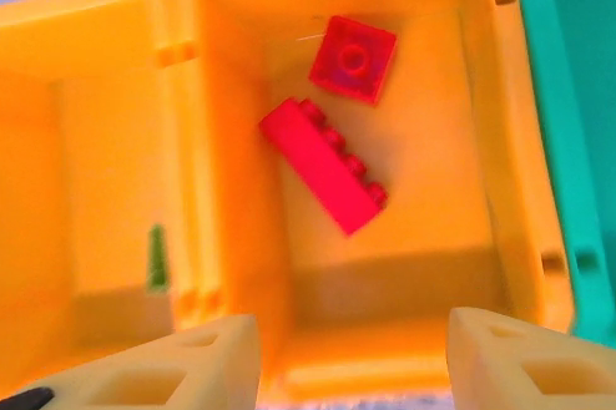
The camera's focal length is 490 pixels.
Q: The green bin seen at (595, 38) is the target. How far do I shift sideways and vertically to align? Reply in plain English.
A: Correction is 115 millimeters to the right and 23 millimeters up.
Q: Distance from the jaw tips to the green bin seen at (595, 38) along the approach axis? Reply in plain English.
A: Roughly 157 millimeters.
